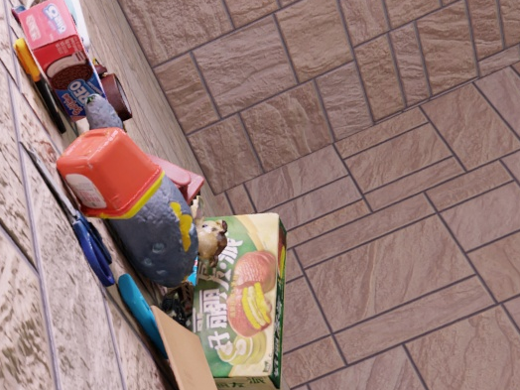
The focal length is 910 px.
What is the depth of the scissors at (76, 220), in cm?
90.6
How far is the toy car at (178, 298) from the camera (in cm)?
128.2
